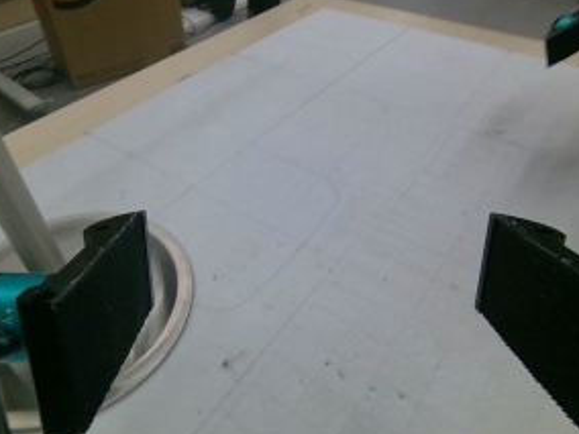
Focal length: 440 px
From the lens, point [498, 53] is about 20.3 in away.
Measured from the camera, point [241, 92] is 17.3 in away.
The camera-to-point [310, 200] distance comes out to 12.7 in.
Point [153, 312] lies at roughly 9.7 in from the camera.
